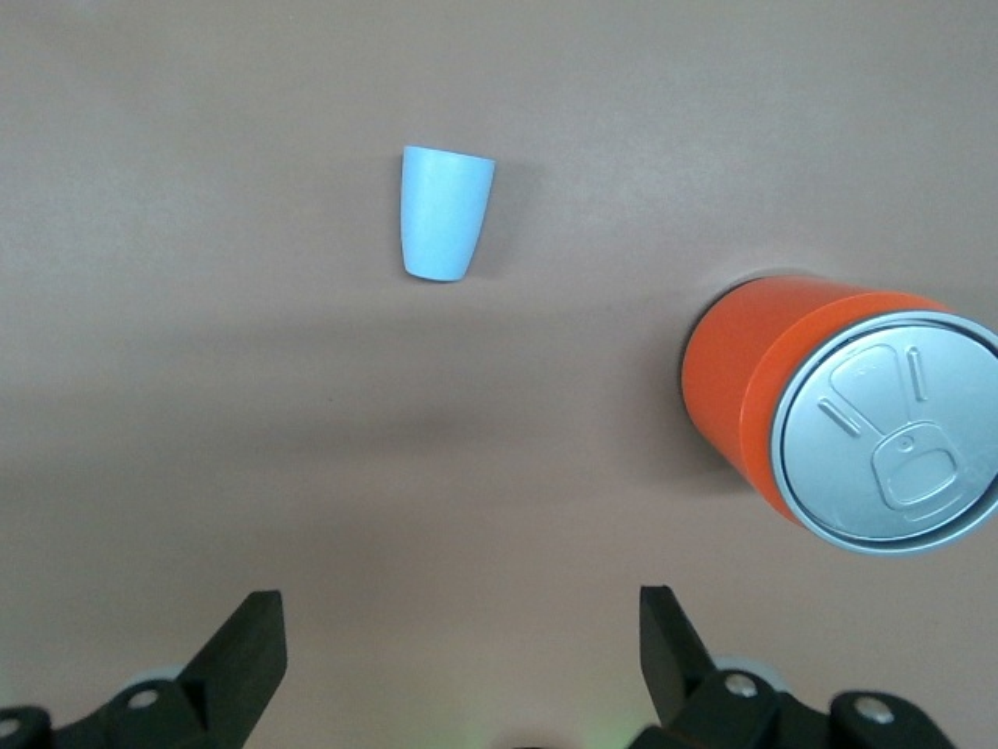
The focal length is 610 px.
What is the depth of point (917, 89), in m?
0.517
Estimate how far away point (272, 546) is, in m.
0.648
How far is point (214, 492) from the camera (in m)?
0.636
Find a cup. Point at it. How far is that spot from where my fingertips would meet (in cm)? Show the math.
Where the fingertips would meet: at (463, 596), depth ~ 16.4 cm
Cup: at (445, 183), depth ~ 49.9 cm
Ahead = object depth - fingertip depth = 49.9 - 16.4 = 33.5 cm
Right of the fingertips ~ -3.7 cm
Down from the fingertips ~ -22.0 cm
Distance = sqrt(ahead**2 + right**2 + down**2) = sqrt(33.5**2 + (-3.7)**2 + (-22.0)**2) = 40.2 cm
